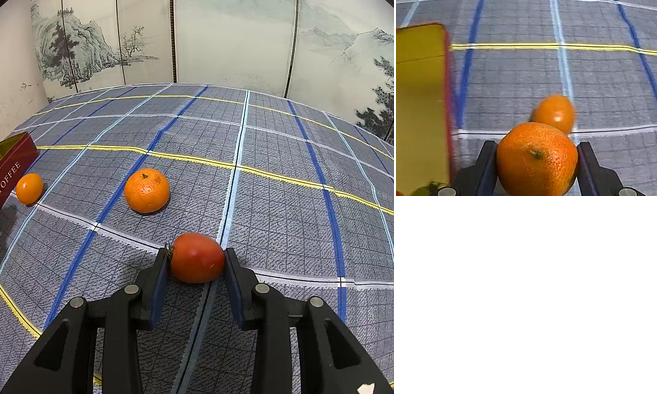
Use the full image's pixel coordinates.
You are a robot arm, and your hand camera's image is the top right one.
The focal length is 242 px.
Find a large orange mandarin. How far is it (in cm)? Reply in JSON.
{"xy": [537, 162], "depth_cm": 9.8}
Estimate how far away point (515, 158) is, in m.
0.10
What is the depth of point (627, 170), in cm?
19.3
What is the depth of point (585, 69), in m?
0.26
